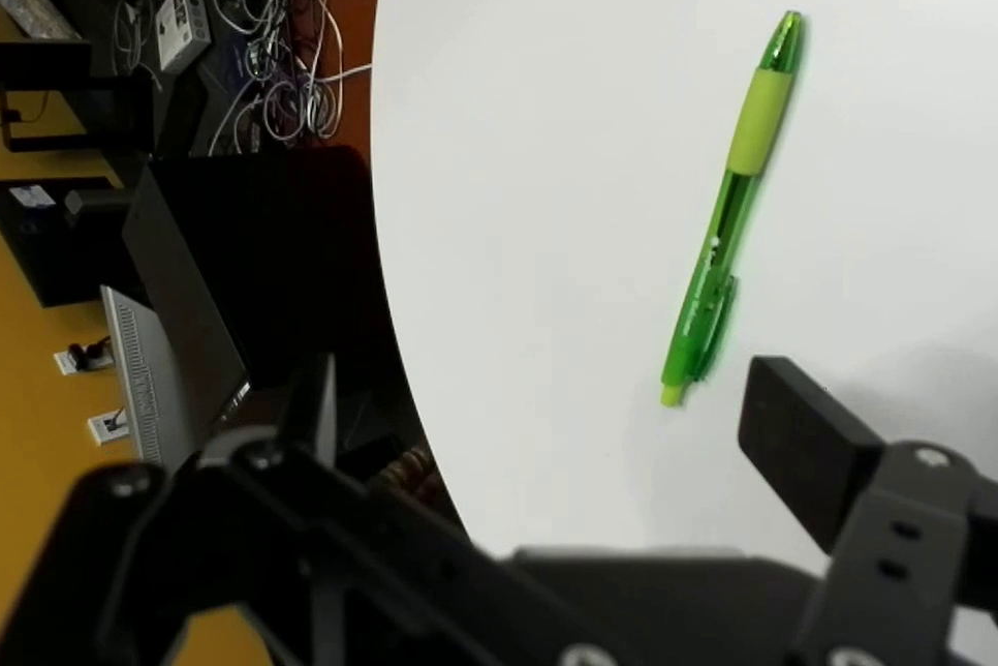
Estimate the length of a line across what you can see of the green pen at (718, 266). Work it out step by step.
Physical size ≈ 13.4 cm
Endpoints: (676, 406), (796, 12)
Apparent size = √((796 − 676)² + (406 − 12)²) = 412 px
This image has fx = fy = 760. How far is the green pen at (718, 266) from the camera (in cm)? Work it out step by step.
Depth = focal length × physical size / apparent size = 760 × 13.4 / 412 = 24.7 cm
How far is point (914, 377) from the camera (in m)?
0.217
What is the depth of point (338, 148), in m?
1.582
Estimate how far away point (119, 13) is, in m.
2.470
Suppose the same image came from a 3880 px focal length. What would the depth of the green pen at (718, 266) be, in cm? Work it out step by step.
Depth = focal length × physical size / apparent size = 3880 × 13.4 / 412 = 126.2 cm
